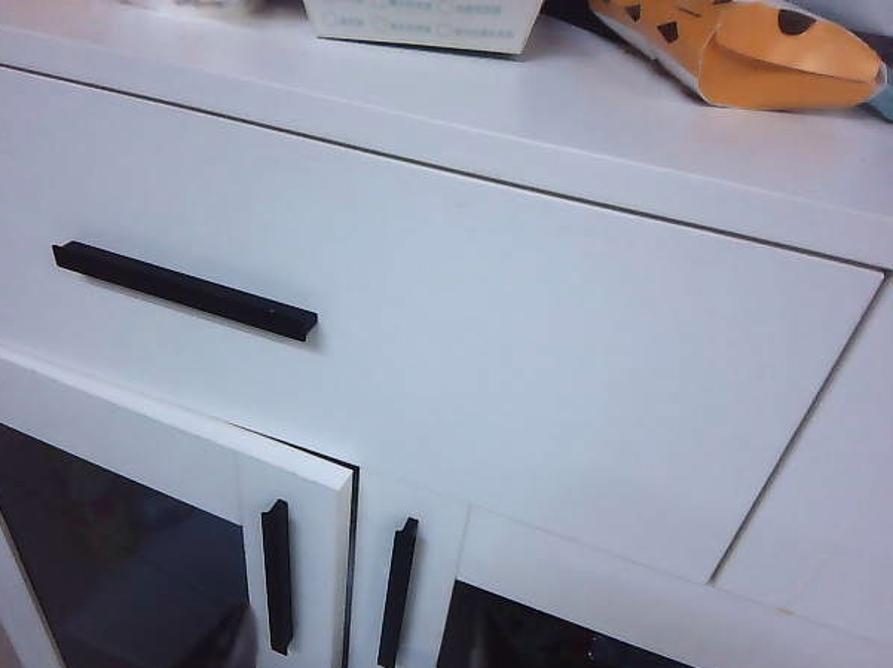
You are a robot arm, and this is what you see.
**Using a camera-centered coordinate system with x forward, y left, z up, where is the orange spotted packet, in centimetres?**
(30.0, -14.1, 13.2)

